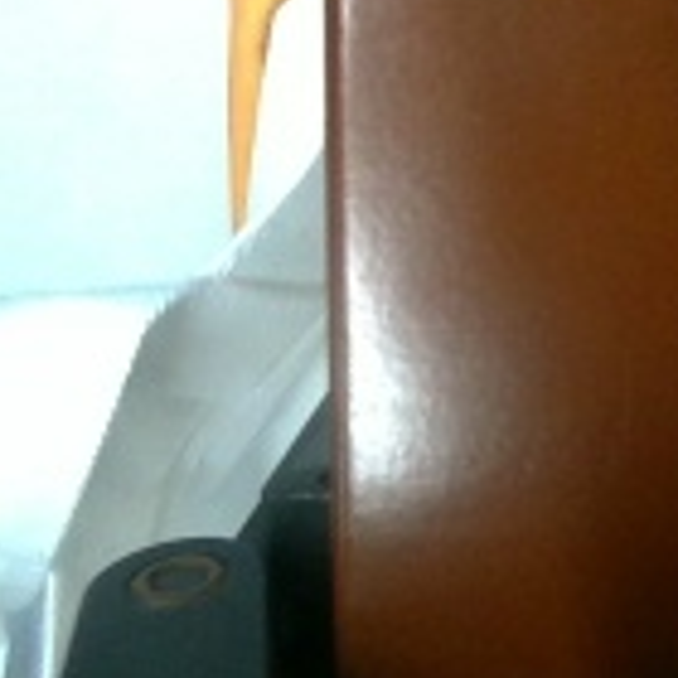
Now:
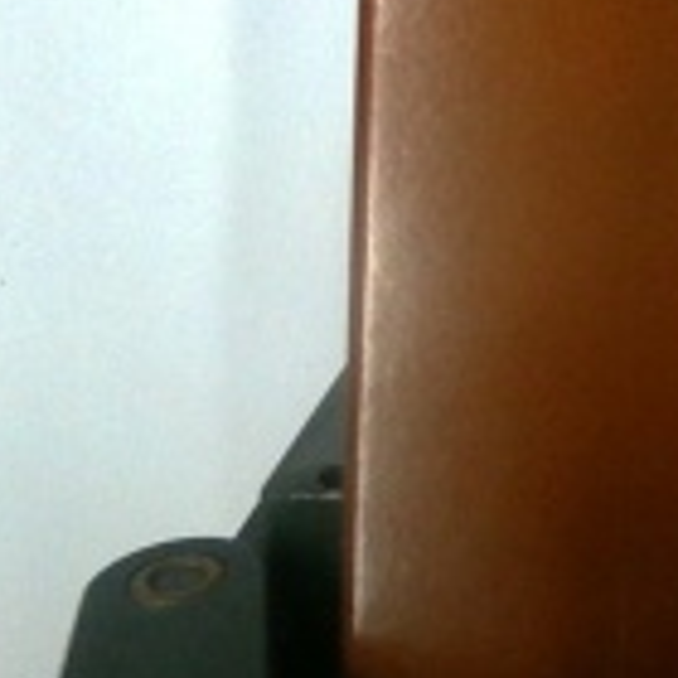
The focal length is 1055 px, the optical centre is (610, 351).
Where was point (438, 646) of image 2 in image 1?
moved
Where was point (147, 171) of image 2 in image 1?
out of view
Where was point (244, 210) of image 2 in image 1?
out of view
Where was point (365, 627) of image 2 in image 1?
moved
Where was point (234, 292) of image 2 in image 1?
out of view
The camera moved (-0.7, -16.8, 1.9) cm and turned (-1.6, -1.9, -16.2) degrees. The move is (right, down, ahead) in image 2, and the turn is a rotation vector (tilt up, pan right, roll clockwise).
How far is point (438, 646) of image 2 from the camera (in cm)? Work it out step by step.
Match in image 1: it moved, so can't triangulate
Depth ~ 7.2 cm
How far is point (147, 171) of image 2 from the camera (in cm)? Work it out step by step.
Match in image 1: out of view, so can't triangulate
Depth ~ 20.4 cm
